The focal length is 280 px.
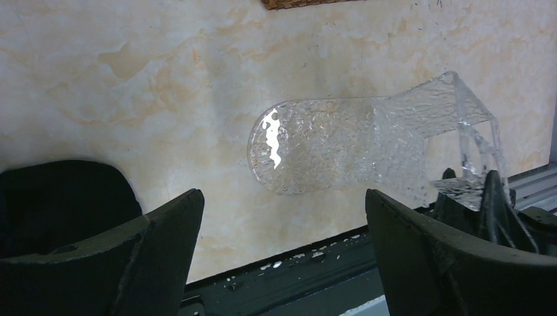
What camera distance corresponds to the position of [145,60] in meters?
0.268

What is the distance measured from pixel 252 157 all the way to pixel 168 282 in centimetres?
23.0

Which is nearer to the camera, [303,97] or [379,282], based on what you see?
[303,97]

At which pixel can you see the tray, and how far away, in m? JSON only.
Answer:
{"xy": [328, 148], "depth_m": 0.370}

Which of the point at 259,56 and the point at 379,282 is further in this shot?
the point at 379,282

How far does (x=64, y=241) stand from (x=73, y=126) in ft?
0.327

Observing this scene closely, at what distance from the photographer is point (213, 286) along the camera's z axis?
1.094 feet

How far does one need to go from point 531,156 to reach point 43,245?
2.616 feet

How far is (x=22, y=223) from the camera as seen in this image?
0.215 metres

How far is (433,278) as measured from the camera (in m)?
0.081

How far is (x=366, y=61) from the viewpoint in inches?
14.69

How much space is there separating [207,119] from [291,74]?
11.1cm

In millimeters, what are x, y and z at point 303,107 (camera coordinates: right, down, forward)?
(25, -61, 346)

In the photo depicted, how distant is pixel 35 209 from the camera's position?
219 mm

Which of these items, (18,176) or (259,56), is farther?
(259,56)

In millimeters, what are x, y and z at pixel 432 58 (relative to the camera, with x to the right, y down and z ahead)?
(224, -148, 421)

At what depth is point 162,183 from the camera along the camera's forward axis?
0.292 meters

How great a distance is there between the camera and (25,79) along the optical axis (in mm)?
235
